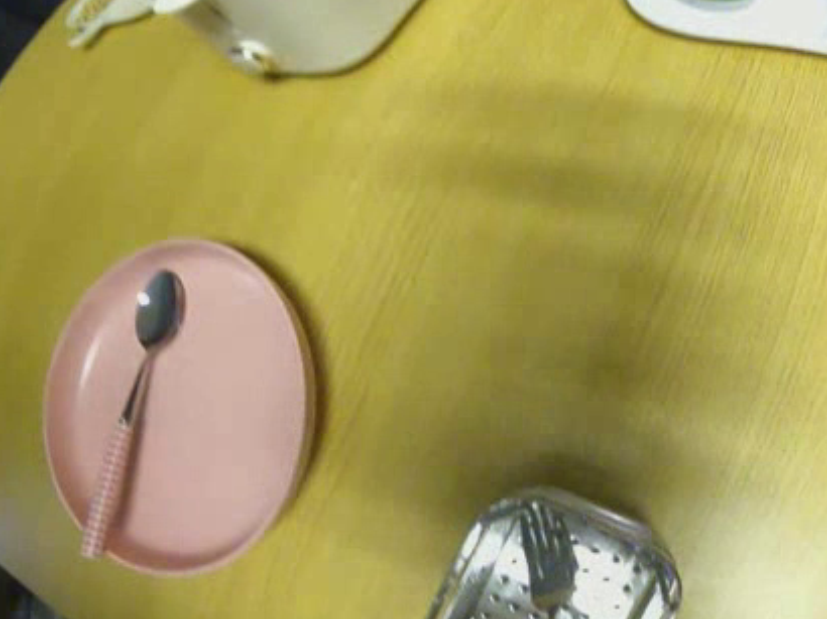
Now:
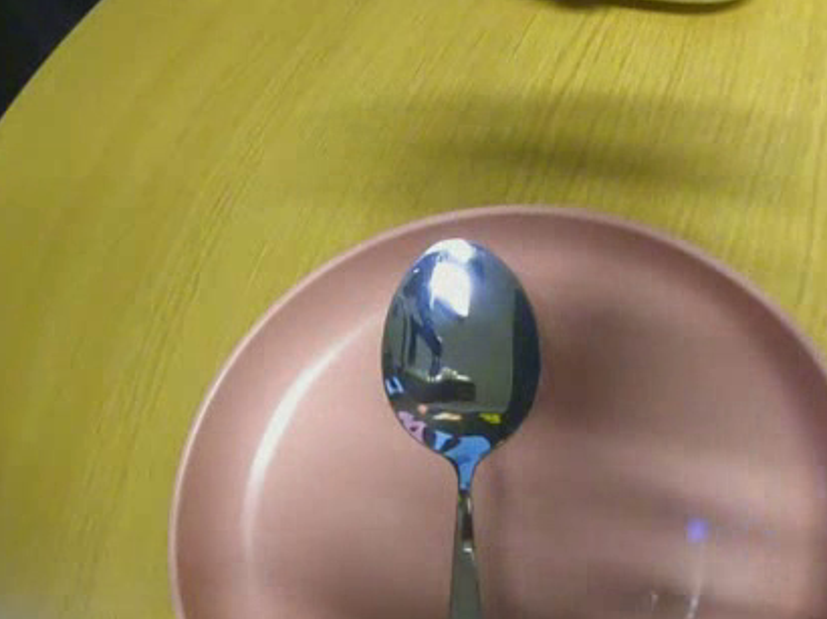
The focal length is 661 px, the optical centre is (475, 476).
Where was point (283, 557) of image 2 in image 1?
[89, 422]
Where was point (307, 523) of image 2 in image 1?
[100, 404]
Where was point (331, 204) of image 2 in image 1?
[128, 233]
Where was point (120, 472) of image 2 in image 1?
[26, 384]
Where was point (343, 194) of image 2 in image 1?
[134, 226]
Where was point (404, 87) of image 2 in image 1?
[172, 153]
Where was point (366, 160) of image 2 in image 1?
[146, 205]
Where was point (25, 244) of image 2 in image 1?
out of view
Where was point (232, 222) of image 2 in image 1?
[84, 241]
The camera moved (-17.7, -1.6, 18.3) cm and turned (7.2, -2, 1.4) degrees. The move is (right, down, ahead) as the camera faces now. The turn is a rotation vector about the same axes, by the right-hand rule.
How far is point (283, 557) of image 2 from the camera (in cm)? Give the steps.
Match in image 1: (89, 422)
Lens distortion: too large to triangulate
Estimated depth ~ 20.9 cm
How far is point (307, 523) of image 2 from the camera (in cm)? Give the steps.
Match in image 1: (100, 404)
Lens distortion: too large to triangulate
Estimated depth ~ 20.8 cm
